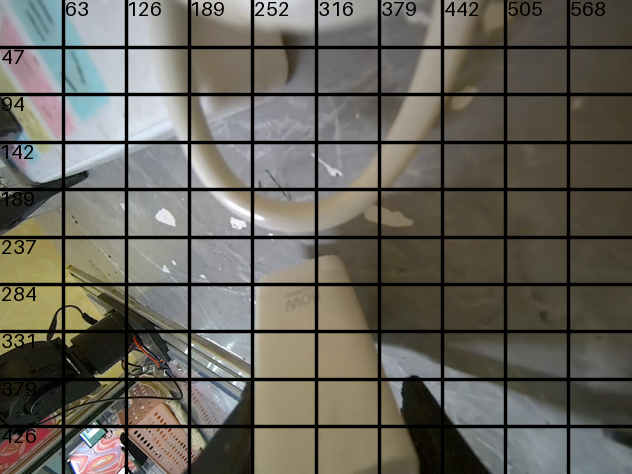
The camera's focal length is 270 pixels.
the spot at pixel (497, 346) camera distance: 8.0cm
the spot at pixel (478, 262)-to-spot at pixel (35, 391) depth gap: 26.6cm
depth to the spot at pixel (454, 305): 8.2cm
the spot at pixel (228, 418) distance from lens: 7.5cm
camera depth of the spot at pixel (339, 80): 7.0cm
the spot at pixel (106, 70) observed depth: 7.4cm
